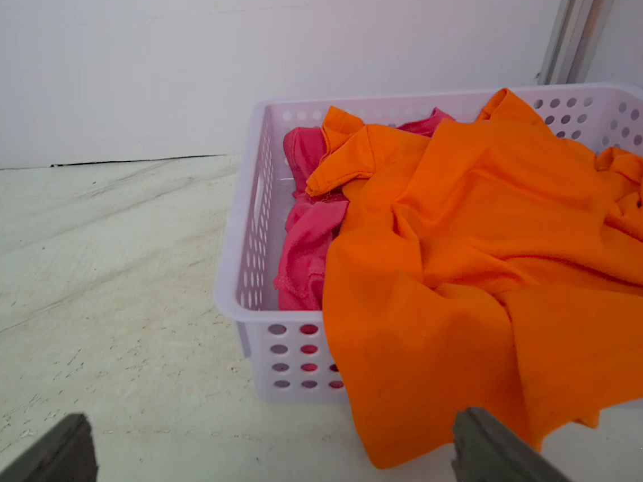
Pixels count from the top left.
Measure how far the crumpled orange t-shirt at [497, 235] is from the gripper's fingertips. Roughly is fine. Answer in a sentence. The straight-line distance between the gripper tips and the crumpled orange t-shirt at [497, 235] is 20 cm.
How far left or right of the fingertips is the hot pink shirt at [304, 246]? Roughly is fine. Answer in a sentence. The left/right displacement of the hot pink shirt at [304, 246] relative to the tool tip is 2 cm right.
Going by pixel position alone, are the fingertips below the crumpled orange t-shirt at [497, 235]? Yep.
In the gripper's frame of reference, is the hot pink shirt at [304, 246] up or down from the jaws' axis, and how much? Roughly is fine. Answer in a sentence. The up/down move of the end effector in its own frame that lines it up with the hot pink shirt at [304, 246] is 3 cm down.
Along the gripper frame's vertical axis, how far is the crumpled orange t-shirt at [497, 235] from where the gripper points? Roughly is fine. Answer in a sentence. In gripper coordinates, the vertical correction needed to align with the crumpled orange t-shirt at [497, 235] is 3 cm down.
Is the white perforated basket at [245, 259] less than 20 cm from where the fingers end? Yep.
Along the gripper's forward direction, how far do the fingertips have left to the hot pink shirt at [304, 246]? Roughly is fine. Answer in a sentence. Depth-wise, along the approach, the hot pink shirt at [304, 246] lies in front of the fingers by 14 cm.
